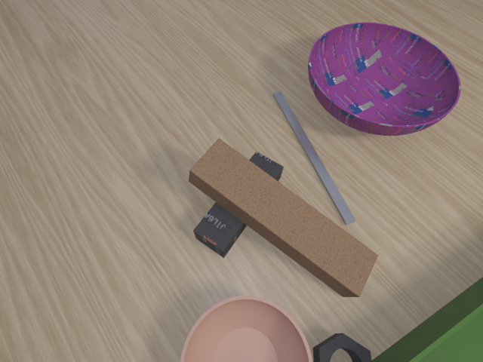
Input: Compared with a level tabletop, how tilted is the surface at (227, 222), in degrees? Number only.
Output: 0
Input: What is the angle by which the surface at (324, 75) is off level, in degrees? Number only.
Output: 38
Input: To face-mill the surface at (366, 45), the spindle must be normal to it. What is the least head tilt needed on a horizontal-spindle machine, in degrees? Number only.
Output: 37
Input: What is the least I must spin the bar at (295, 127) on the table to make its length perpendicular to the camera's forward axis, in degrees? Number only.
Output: 70
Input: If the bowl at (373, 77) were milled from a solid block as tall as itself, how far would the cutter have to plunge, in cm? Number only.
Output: 4.6
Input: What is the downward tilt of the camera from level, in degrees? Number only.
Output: 62
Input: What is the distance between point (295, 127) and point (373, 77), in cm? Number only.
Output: 13.4
